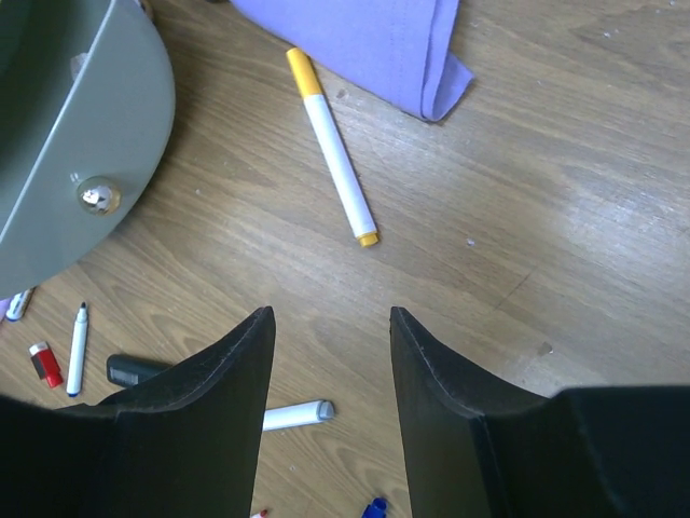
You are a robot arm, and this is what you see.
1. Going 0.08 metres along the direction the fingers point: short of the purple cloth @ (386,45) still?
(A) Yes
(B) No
A
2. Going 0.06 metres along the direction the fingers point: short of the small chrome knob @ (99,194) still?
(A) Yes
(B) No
A
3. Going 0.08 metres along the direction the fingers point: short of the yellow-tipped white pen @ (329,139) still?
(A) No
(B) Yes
B
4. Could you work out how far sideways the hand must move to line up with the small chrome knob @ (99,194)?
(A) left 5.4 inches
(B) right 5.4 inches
A
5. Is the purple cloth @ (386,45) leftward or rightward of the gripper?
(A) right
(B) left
A
